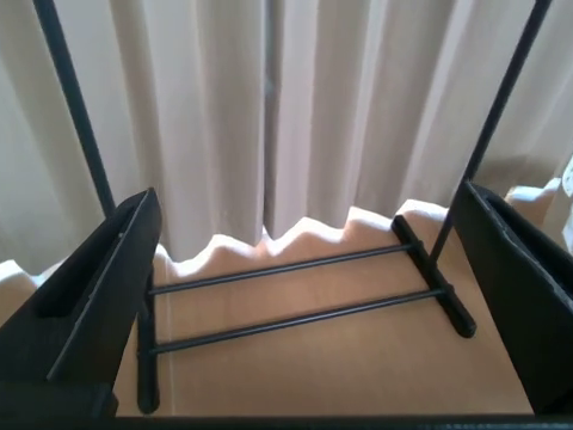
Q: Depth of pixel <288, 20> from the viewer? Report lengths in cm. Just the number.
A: 72.9
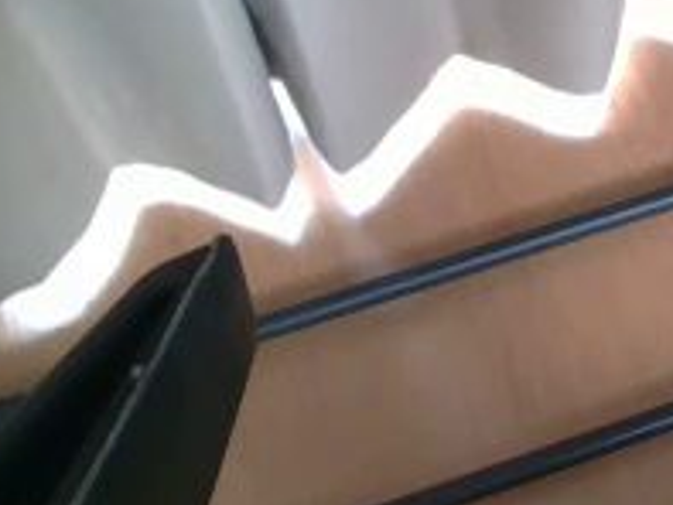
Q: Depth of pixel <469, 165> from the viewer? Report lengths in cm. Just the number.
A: 91.6
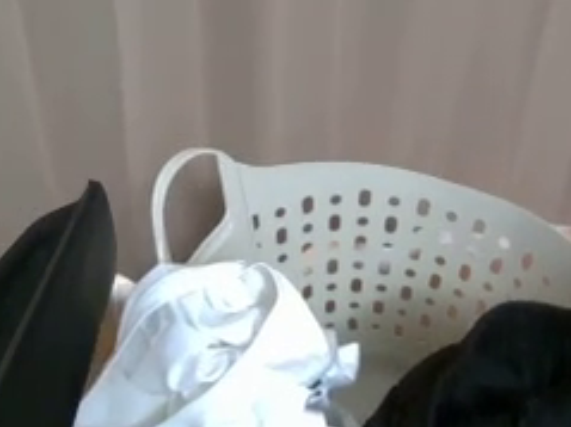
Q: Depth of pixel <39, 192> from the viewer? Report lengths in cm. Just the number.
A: 109.3
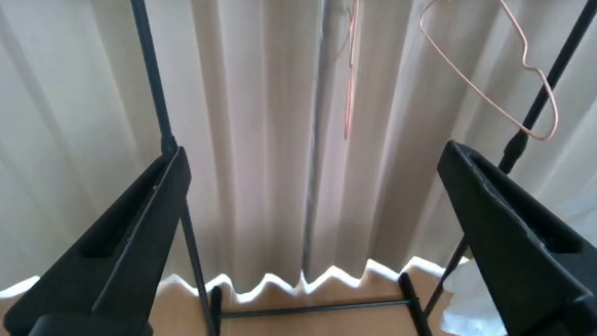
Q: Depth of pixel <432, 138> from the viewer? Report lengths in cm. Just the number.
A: 97.7
